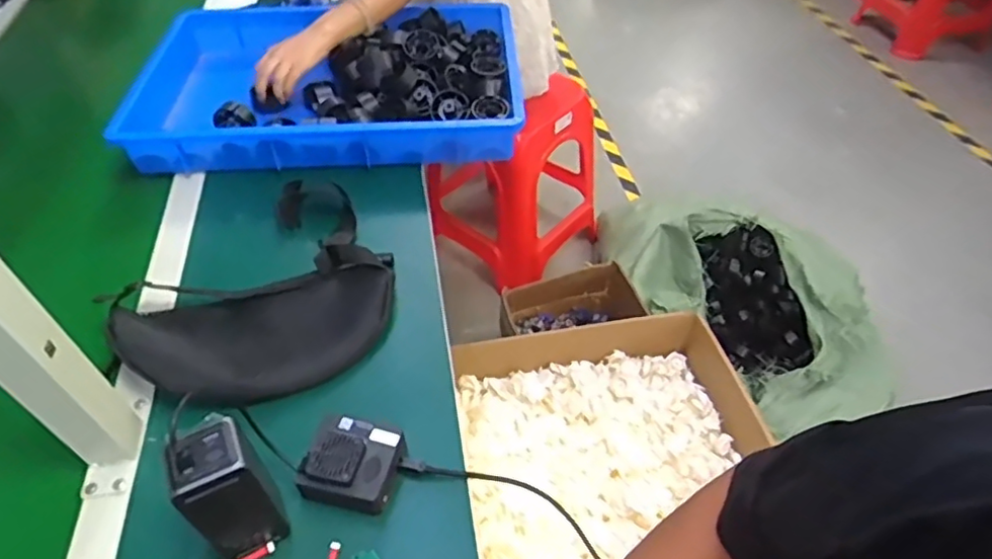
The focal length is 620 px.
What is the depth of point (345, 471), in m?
0.53
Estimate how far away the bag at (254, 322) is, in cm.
68.2
